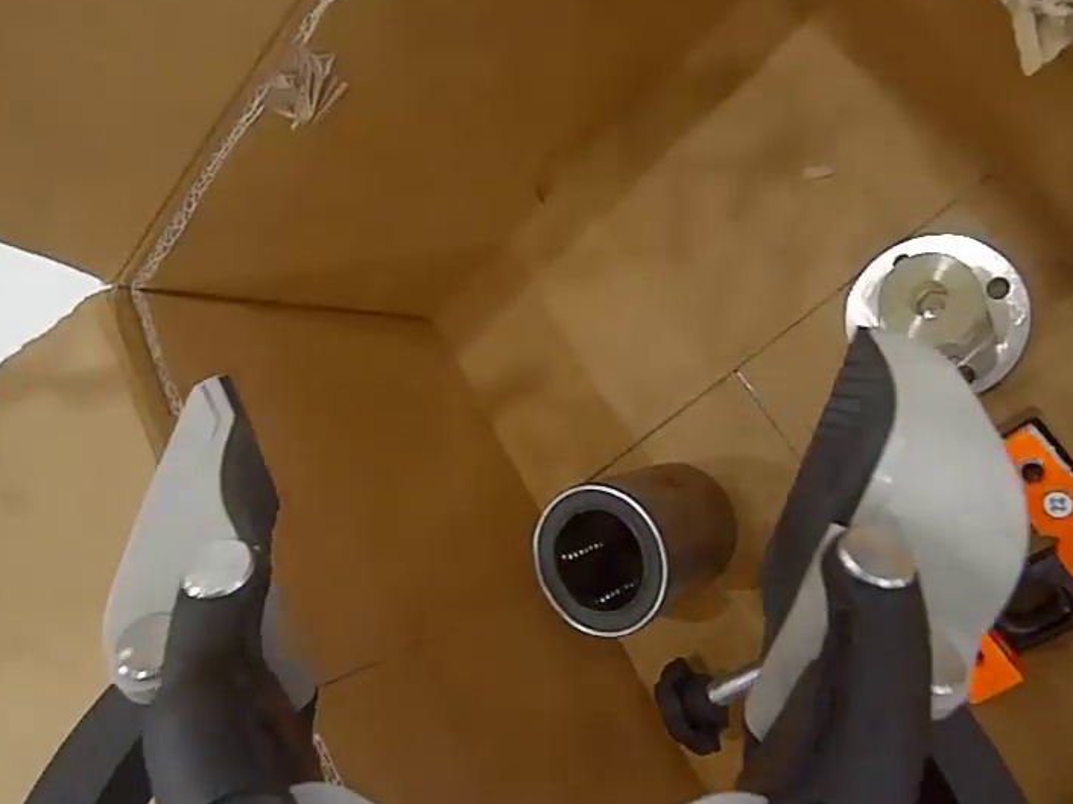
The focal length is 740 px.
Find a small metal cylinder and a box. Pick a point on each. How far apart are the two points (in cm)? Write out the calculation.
Small metal cylinder: at (614, 550), depth ~ 24.6 cm
Box: at (479, 20), depth ~ 22.9 cm
Offset across the image ~ 17.5 cm
Depth offset = 24.6 - 22.9 = 1.7 cm
Distance = sqrt(offset across the image**2 + depth offset**2) = sqrt(17.5**2 + 1.7**2) = 17.6 cm
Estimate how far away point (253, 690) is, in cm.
7.6
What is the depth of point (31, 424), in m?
0.229
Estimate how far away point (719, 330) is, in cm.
29.1
